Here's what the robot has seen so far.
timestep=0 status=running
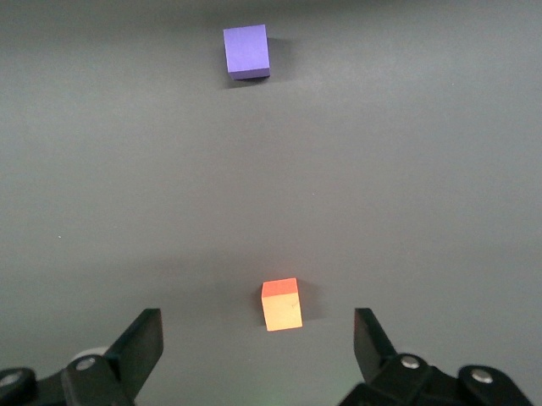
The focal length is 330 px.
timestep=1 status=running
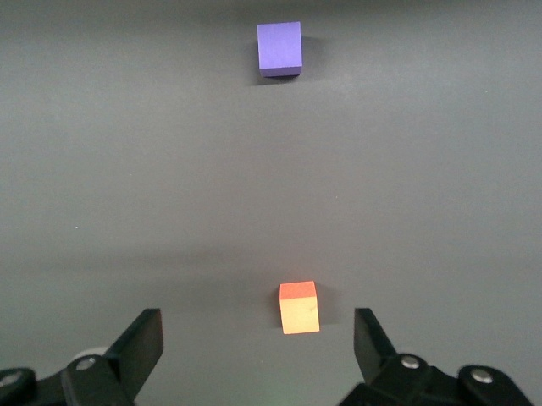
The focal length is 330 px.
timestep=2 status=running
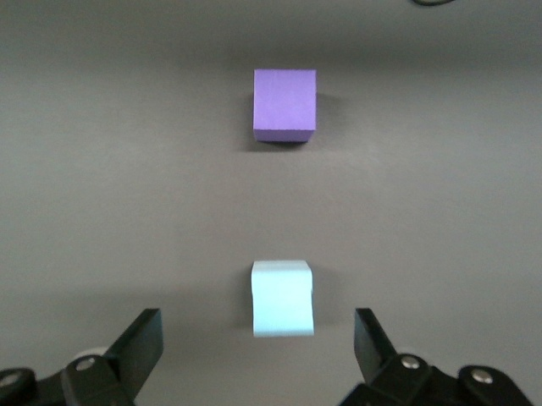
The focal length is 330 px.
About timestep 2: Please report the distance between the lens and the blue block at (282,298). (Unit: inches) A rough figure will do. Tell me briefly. Roughly 13 inches from the viewpoint.
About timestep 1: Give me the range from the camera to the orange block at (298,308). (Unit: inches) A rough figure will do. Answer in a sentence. The depth is 21 inches.
